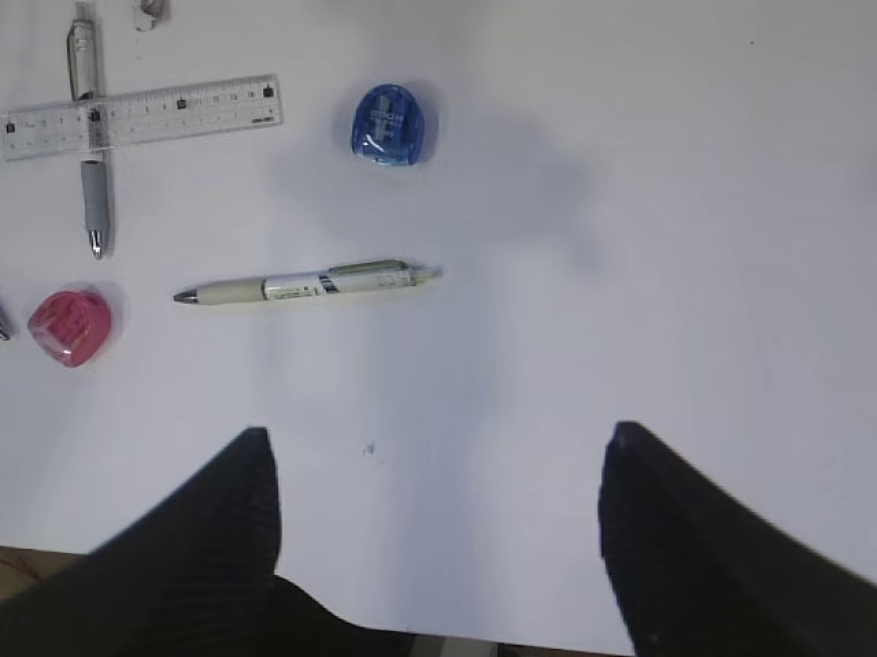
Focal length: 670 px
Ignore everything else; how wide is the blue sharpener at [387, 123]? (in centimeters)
It measures about 3.8 cm.
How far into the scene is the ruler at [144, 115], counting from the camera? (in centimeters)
Close to 39.1 cm.
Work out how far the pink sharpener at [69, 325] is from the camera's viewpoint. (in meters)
It's 0.378 m away.
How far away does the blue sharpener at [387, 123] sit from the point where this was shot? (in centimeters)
Around 35.4 cm.
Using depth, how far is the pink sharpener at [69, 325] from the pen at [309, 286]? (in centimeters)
Somewhere around 13.7 cm.
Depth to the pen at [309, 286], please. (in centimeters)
Approximately 36.7 cm.
